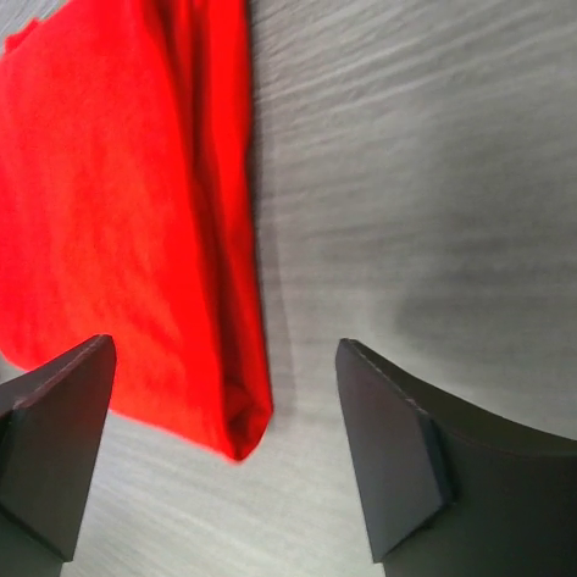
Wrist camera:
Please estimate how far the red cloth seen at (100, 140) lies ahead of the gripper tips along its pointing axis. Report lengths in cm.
Around 9.2cm to go.

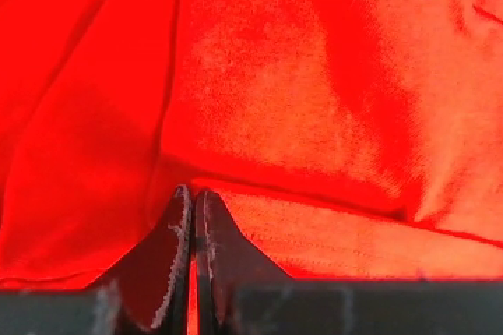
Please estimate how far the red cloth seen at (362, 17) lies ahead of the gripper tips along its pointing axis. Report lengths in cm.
Around 3.7cm to go.

